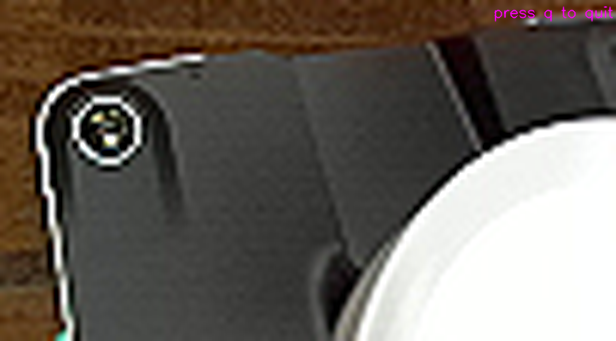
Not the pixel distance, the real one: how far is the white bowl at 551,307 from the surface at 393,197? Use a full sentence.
The 3D distance between the white bowl at 551,307 and the surface at 393,197 comes to 37.1 cm.
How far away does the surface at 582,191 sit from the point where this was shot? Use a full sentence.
From the viewpoint of this photo, the surface at 582,191 is 14.7 cm away.
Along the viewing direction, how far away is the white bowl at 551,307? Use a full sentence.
From the viewpoint of this photo, the white bowl at 551,307 is 14.8 cm away.
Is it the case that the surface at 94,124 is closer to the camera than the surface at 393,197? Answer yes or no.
Yes.
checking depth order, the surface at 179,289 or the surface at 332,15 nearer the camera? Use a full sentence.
Out of the surface at 179,289 and the surface at 332,15, closest to the camera is the surface at 179,289.
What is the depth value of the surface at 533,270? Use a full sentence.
The camera is separated from the surface at 533,270 by 14.6 cm.
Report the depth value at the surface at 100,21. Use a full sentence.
The camera is separated from the surface at 100,21 by 71.6 cm.
